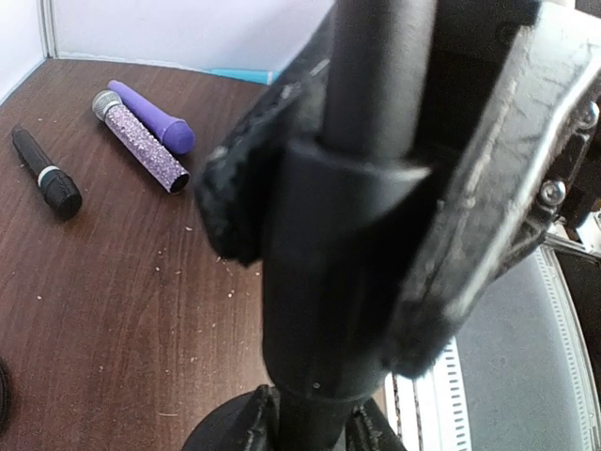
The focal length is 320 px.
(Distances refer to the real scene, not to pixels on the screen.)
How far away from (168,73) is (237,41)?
0.541ft

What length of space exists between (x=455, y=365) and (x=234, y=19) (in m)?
0.747

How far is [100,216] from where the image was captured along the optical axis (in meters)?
0.344

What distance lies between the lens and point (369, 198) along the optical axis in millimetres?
35

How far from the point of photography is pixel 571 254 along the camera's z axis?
68.1cm

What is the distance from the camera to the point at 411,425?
0.322 metres

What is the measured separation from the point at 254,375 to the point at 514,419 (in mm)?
400

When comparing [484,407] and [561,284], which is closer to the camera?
[484,407]

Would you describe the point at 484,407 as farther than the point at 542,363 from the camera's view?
No

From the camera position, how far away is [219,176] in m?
0.037

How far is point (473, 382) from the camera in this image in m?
0.377

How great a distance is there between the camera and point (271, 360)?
0.057 m

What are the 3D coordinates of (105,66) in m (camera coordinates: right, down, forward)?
(-0.428, -0.354, 0.507)

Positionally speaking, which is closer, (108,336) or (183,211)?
(108,336)

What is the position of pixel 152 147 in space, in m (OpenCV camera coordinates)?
(-0.214, -0.120, 0.386)

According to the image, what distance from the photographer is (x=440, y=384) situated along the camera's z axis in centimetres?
36.2

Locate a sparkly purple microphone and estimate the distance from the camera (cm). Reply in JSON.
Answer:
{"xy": [142, 141], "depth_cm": 38.6}

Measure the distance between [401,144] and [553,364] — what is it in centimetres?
66.6

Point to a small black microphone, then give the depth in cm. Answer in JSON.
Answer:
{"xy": [42, 173], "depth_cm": 30.4}
